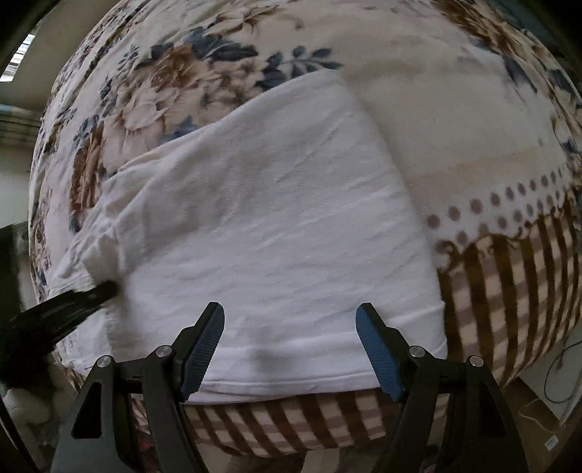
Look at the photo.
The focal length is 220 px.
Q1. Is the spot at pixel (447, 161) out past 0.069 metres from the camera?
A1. Yes

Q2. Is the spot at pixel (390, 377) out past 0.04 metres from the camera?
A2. Yes

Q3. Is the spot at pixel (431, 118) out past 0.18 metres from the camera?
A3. No

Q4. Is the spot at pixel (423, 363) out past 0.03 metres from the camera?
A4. Yes

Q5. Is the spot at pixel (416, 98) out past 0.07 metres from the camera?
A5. Yes

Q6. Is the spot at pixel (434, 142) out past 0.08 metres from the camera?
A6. Yes

